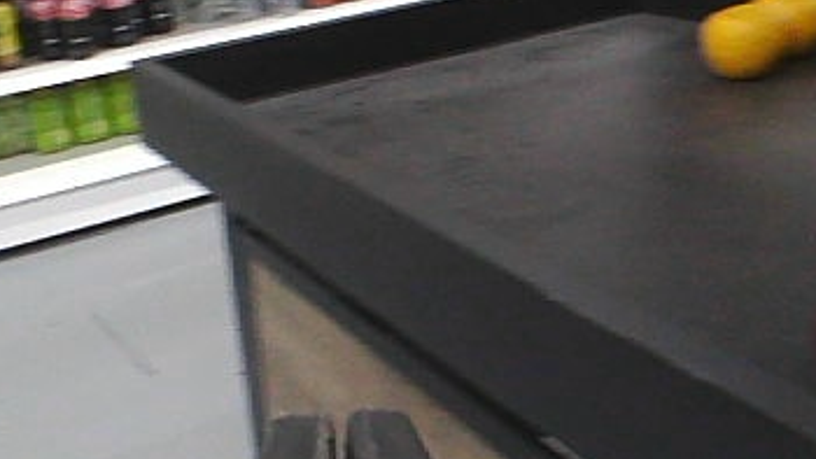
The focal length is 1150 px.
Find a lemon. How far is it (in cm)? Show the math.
Pixel: (742, 38)
Endpoints: (700, 40), (784, 40)
Span in the image = 784 - 700 = 84 px
True span ≈ 8.4 cm
Distance from the camera = focal length * true span / span in the image = 1150 * 8.4 / 84 = 115.0 cm
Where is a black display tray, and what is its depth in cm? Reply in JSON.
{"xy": [612, 234], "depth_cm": 87.9}
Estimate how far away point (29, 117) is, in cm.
312.6
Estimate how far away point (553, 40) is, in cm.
146.7
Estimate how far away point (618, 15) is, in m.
1.567
